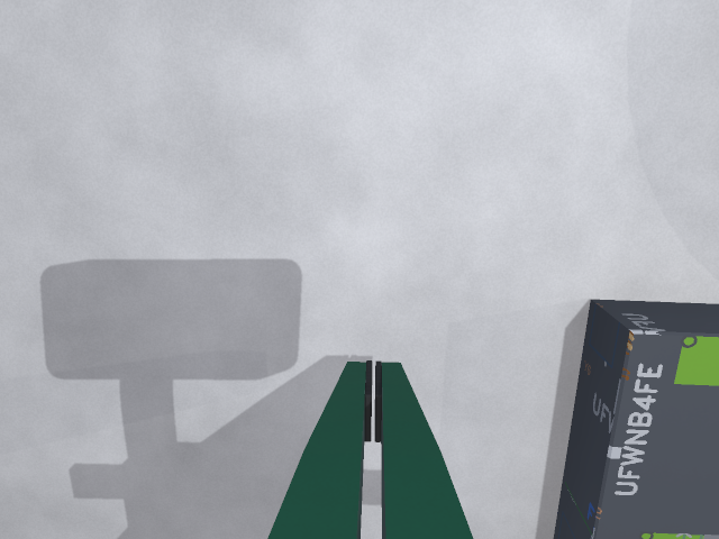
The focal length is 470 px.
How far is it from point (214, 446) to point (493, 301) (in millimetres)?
128

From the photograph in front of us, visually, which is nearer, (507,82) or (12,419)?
(507,82)

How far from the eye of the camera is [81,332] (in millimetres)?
186

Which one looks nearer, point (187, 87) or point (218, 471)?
point (187, 87)

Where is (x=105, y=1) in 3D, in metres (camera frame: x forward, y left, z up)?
(0.154, 0.082, 0.086)

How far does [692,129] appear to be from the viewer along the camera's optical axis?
151mm

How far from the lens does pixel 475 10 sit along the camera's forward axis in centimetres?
14.6

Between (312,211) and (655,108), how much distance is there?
0.119 meters

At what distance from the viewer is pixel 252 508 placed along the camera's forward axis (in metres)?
0.202

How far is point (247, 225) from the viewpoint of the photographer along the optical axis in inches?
6.69

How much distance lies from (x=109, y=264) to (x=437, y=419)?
0.454 ft

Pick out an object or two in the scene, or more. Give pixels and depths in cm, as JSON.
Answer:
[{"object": "box", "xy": [711, 423], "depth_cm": 14.4}]

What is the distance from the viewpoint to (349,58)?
6.02 inches

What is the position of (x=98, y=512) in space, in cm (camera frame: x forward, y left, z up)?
(20.8, 11.3, -10.6)

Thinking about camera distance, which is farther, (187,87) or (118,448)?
(118,448)

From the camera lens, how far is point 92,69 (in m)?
0.160

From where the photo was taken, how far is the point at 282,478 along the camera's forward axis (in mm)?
197

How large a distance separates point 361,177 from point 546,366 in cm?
10.0
